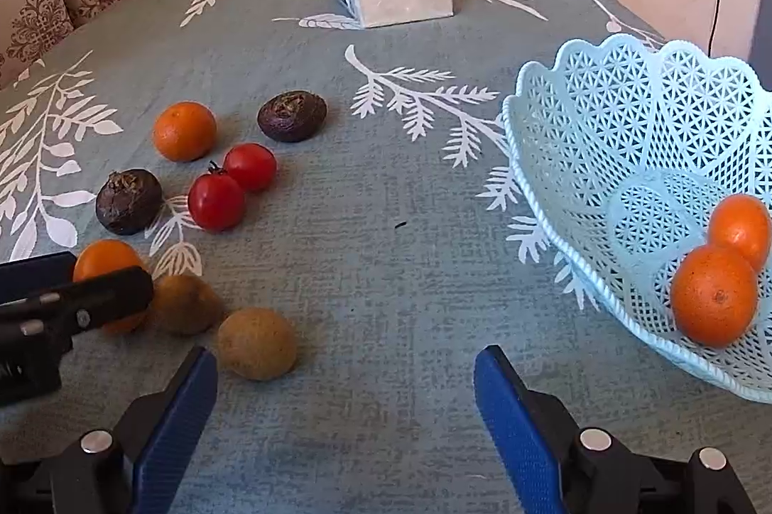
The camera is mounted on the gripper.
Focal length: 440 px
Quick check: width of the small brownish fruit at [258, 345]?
I'd put it at 2.9cm.
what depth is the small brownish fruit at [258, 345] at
It's about 14.6cm away.
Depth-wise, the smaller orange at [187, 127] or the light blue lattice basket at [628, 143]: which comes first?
The light blue lattice basket is in front.
